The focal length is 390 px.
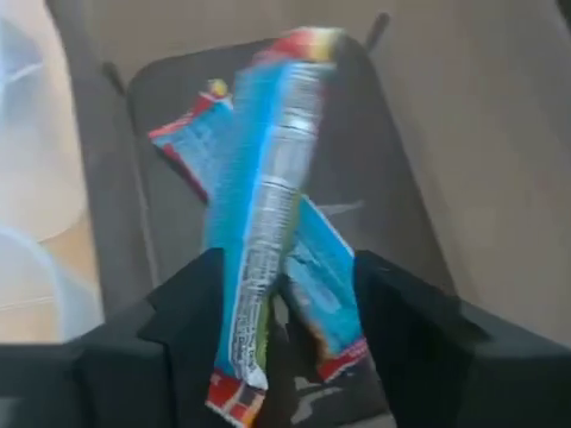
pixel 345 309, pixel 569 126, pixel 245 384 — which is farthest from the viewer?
pixel 569 126

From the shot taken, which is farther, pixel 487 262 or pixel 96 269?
pixel 487 262

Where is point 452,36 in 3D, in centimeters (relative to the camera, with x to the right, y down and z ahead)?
(9.0, -9.6, 21.4)

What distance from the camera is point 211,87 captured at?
7.17 inches

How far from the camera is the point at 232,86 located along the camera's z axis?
0.187 m

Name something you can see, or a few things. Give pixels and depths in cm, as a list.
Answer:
- dark tray (365, 167): 18.3 cm
- blurred blue-white bar (270, 202): 11.0 cm

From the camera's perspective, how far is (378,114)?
19.2 centimetres

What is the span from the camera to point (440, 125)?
0.635 feet

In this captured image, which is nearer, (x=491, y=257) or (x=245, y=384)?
(x=245, y=384)

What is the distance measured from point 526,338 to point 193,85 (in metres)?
0.170

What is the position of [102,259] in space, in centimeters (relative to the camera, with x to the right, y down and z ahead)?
(-7.7, 1.9, 15.5)

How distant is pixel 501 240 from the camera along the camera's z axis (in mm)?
180

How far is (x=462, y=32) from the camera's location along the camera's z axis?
0.709 feet

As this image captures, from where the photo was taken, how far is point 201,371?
8.7 cm

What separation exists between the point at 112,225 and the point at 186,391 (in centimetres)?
10.6

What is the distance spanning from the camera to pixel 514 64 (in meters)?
0.212

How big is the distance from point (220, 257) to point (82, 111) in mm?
122
